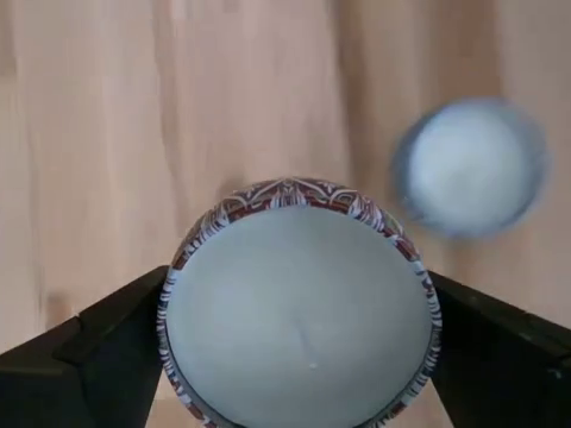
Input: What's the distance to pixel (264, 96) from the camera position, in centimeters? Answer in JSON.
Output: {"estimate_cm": 20.9}
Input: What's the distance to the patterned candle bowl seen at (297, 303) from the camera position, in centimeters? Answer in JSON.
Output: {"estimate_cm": 8.5}
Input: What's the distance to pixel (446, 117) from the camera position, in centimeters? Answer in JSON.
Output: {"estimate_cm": 17.5}
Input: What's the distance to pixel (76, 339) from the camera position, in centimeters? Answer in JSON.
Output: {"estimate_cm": 6.2}
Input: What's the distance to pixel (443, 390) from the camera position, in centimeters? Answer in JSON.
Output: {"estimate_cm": 9.0}
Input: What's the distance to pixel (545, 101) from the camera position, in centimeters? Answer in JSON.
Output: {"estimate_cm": 20.8}
